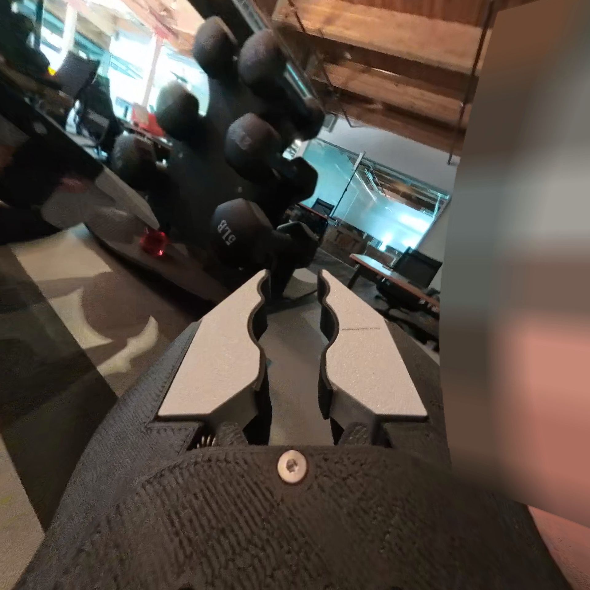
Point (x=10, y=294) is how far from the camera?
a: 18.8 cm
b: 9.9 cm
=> a
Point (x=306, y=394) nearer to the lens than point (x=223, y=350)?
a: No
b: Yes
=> a
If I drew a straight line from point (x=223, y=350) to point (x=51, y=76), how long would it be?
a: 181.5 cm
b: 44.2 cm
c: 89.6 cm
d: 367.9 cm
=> a
